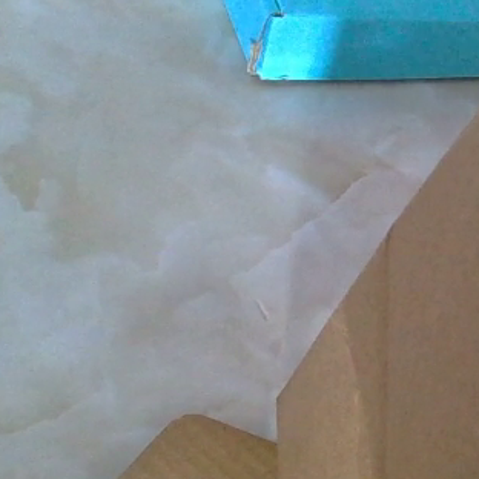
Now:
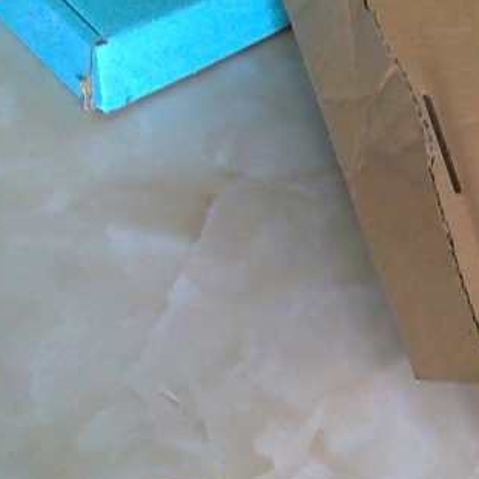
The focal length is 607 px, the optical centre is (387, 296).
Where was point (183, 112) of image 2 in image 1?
[362, 104]
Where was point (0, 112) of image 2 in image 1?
[226, 54]
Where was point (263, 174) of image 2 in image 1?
[408, 173]
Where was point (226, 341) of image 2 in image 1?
[325, 287]
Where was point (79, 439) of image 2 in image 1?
[178, 308]
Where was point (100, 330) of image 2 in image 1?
[230, 235]
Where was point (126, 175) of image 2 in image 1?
[299, 132]
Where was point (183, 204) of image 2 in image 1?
[334, 170]
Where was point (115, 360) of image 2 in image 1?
[232, 262]
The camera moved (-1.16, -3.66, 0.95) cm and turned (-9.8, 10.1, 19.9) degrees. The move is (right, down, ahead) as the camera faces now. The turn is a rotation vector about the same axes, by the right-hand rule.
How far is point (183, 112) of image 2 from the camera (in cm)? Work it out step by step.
Match in image 1: (362, 104)
Lens distortion: small
Without the rotation = (362, 104) rotated by (9.8, -10.1, -19.9) degrees = (158, 17)
Shift in y = 17 - 112 = -95 px
Pixels from centre = 17 - 296 = -279 px
Depth = (focal length * move down - pixels from centre * move ahead) / shift = (607 * (-3.66) - (-279) * 0.95) / (-95) = (-2221.62 - (-265.05)) / (-95) = -1956.57 / (-95) = 20.6 cm
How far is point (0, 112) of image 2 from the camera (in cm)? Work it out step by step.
Match in image 1: (226, 54)
Lens distortion: too large to triangulate
Depth by eye ~ 18.2 cm
